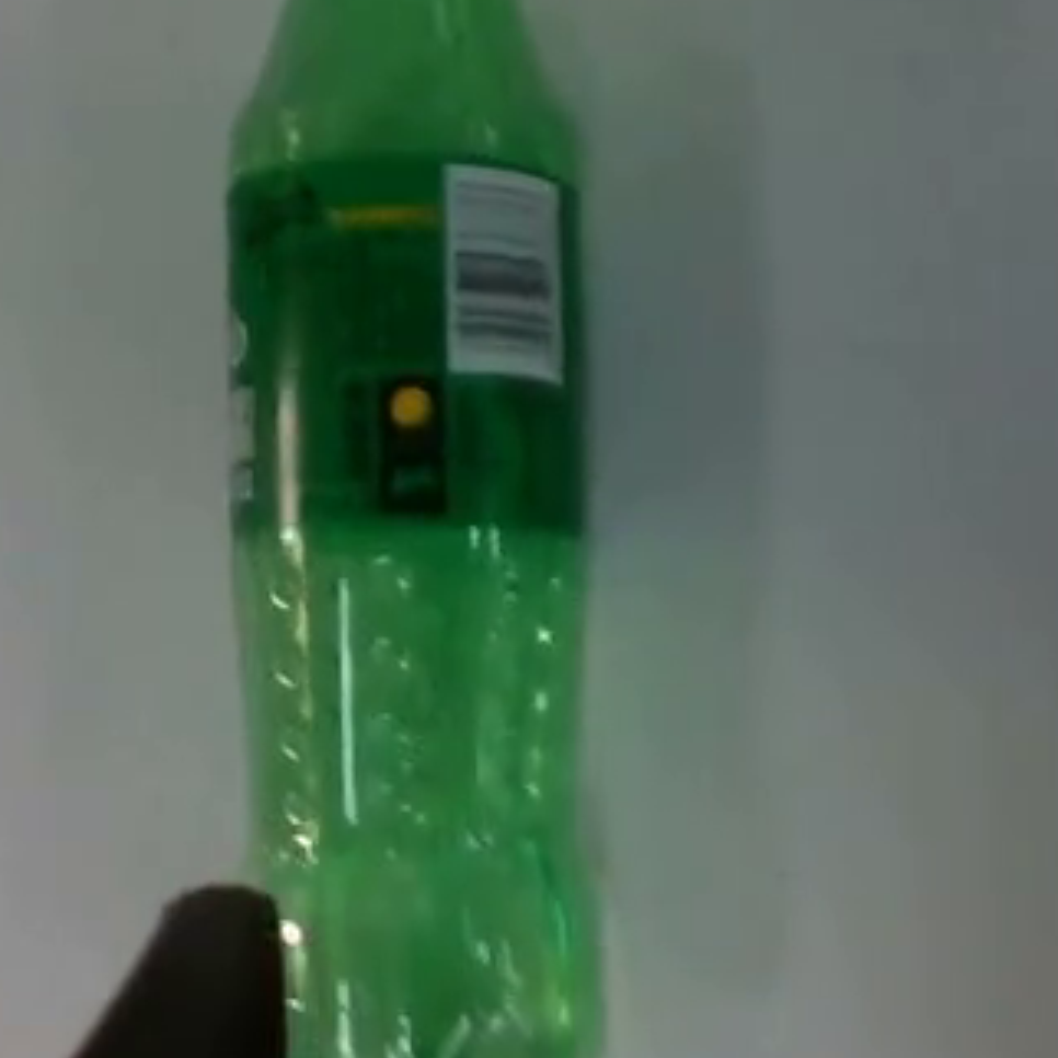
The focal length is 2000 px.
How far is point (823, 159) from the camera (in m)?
0.377
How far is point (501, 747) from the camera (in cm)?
32.3
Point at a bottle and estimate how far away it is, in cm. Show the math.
Position in the image: (405, 208)
Opposite edges: (234, 435), (582, 427)
Apparent span = sqrt((582 - 234)^2 + (435 - 427)^2) = 348 px
Actual span ≈ 6.0 cm
Distance from the camera = focal length * actual span / apparent span = 2000 * 6.0 / 348 = 34.5 cm
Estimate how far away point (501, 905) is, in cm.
31.9
